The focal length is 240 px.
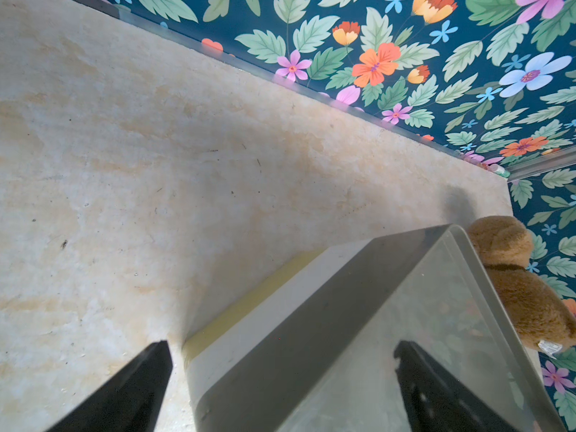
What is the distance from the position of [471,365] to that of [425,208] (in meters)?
0.401

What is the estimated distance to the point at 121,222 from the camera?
268 mm

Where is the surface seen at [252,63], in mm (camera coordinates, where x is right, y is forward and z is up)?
(-60, 407, 240)

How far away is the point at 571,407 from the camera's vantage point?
572mm

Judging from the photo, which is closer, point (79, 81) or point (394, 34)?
point (79, 81)

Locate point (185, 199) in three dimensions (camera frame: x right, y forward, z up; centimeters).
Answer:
(-13.0, 30.3, 1.9)

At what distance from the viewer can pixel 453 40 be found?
366 mm

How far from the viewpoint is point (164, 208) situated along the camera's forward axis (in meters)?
0.291

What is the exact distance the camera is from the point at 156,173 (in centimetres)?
29.5

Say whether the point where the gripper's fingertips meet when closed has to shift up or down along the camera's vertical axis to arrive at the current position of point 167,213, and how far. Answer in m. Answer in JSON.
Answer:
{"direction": "up", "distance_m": 0.054}

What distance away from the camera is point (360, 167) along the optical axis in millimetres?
450

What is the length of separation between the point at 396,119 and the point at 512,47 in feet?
0.644

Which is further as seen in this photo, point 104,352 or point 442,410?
point 104,352

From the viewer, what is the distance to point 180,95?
329mm

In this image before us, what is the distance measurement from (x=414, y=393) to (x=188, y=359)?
0.654ft

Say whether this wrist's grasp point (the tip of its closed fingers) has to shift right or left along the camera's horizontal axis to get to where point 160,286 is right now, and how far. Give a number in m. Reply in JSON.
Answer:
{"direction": "left", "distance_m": 0.144}

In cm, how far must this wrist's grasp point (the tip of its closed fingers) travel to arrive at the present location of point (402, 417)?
8.9

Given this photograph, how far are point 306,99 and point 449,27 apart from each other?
0.224 metres

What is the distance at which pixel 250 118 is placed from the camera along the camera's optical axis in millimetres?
369

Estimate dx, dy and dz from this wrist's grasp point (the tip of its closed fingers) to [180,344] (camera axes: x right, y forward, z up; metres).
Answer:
(-0.120, 0.173, -0.084)

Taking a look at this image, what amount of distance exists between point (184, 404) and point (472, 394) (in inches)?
11.11

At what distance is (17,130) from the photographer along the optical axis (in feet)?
0.810

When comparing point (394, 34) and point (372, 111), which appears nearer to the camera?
point (394, 34)

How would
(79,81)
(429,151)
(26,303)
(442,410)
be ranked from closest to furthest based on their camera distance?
(442,410) → (26,303) → (79,81) → (429,151)

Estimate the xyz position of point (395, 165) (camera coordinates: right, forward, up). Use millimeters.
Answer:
(219, 494, 96)

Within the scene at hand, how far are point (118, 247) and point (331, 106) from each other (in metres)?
0.413

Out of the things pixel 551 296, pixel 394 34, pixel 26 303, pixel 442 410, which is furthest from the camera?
pixel 551 296
